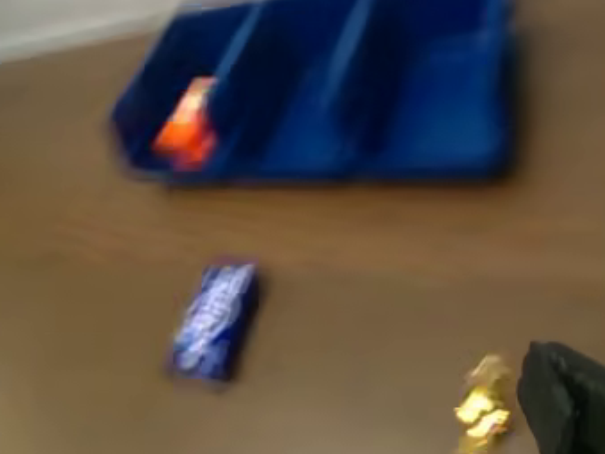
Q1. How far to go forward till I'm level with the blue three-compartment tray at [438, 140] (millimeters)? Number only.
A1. 300

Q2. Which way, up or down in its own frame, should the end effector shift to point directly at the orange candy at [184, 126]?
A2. down

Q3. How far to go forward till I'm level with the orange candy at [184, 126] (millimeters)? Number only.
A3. 360

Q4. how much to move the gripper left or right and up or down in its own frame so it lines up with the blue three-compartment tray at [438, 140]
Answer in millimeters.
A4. 123 right; 108 down

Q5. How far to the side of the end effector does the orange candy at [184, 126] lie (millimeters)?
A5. 65 left

